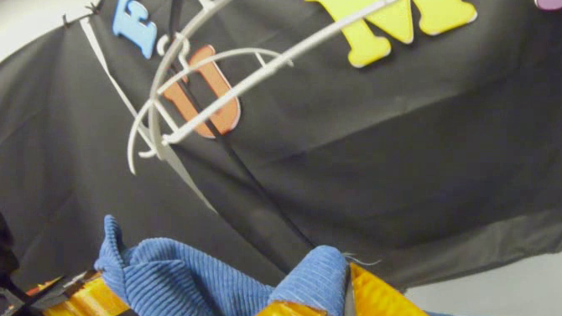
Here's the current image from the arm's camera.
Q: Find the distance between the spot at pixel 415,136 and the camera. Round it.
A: approx. 65 cm
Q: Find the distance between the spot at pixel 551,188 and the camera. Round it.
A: approx. 59 cm
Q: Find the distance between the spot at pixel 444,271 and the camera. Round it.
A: approx. 93 cm
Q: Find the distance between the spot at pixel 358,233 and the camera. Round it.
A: approx. 99 cm
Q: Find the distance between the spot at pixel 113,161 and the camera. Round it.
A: approx. 83 cm
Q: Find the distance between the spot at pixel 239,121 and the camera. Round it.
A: approx. 85 cm
